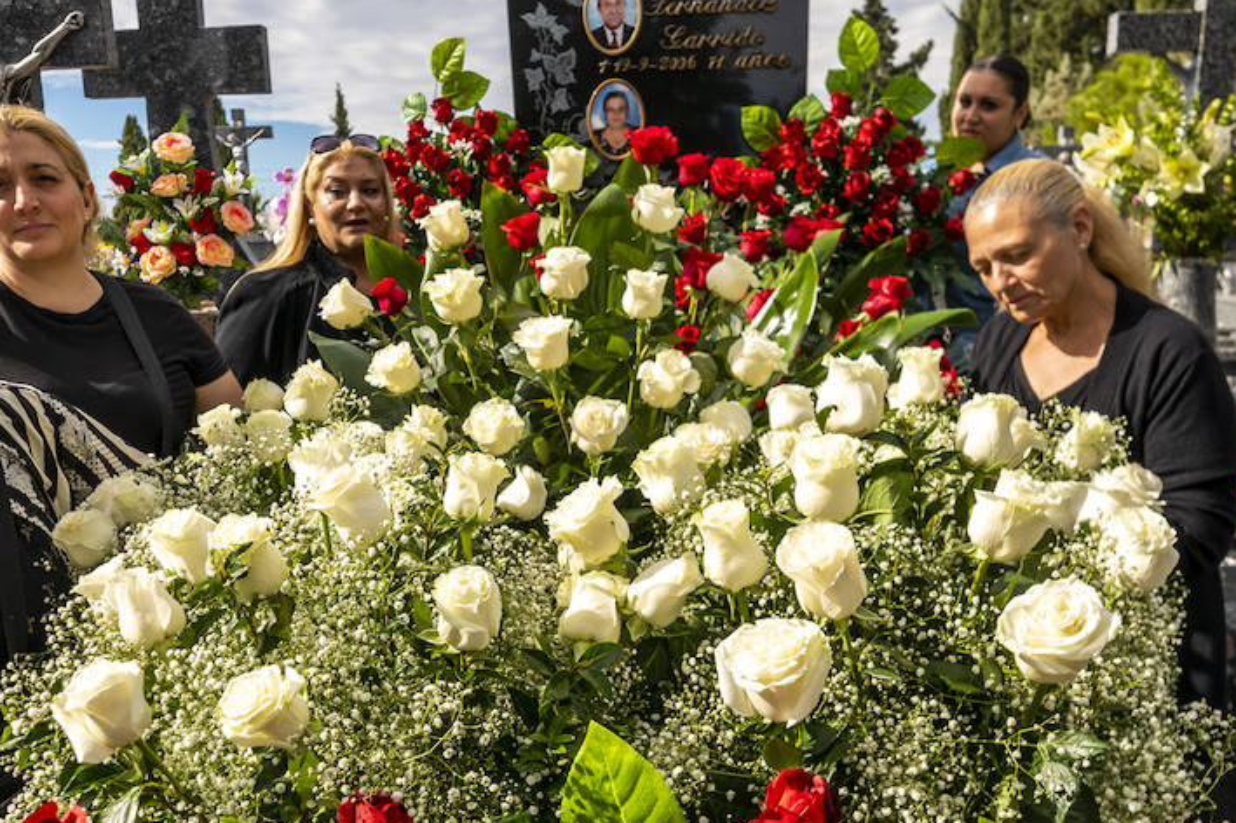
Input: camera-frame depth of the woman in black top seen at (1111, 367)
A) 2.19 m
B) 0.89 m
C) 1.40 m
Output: A)
